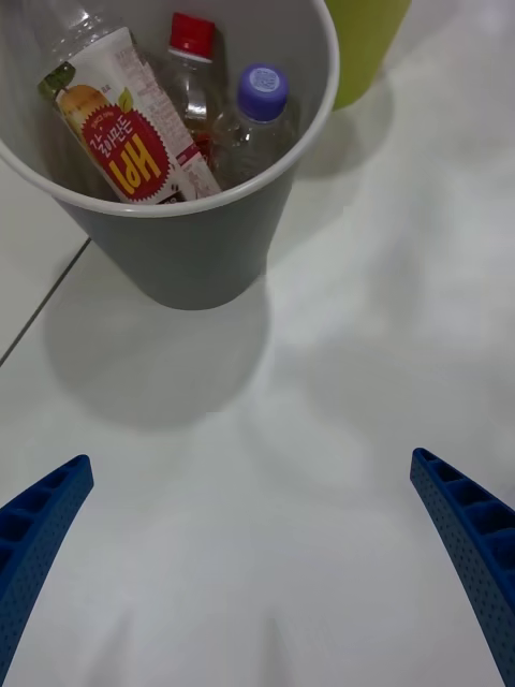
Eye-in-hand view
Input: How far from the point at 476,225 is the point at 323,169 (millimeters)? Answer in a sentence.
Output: The estimated distance from the point at 476,225 to the point at 323,169 is 185 millimetres.
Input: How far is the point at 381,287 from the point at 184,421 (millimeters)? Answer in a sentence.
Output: A straight line from the point at 381,287 to the point at 184,421 would be 249 millimetres long.
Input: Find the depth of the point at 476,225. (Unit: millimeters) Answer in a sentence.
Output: The distance between the lens and the point at 476,225 is 473 millimetres.
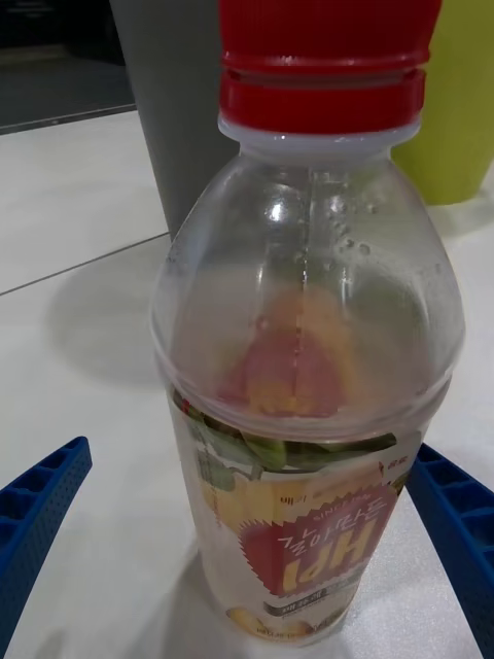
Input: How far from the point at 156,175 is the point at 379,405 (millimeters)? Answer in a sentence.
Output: The estimated distance from the point at 156,175 to the point at 379,405 is 297 millimetres.
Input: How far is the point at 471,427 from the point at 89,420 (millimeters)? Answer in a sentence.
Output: A straight line from the point at 471,427 to the point at 89,420 would be 236 millimetres long.
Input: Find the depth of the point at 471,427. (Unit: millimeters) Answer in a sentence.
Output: The distance between the lens and the point at 471,427 is 242 millimetres.
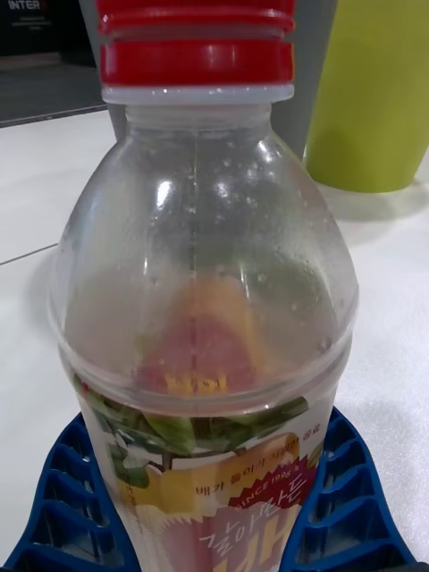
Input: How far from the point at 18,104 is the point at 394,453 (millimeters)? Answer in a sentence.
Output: The estimated distance from the point at 18,104 to the point at 394,453 is 4068 millimetres.
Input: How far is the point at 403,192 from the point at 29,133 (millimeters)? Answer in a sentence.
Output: A straight line from the point at 403,192 to the point at 29,133 would be 726 millimetres long.
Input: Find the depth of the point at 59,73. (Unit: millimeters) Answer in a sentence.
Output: The distance between the lens and the point at 59,73 is 4616 millimetres.
